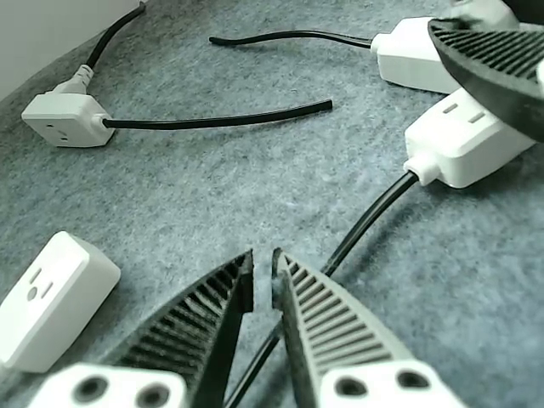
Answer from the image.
whats closer to the camera pixel (x=204, y=216) or the white socket block near (x=463, y=140)
=> white socket block near (x=463, y=140)
Can you tell how far pixel (x=148, y=173) is from the camera? [mm] Digits only.
=> 203
Which one is less deep in the scene, pixel (x=501, y=229) or pixel (x=334, y=393)?
=> pixel (x=334, y=393)
What's the camera's distance to pixel (x=492, y=302)? [mm] Digits only.
=> 117
How far is it from pixel (x=501, y=229) over to the white socket block near (x=463, y=140)? [mm] Digits only.
=> 33
What distance is pixel (x=223, y=275) from the camera at? [mm] Digits only.
=> 116
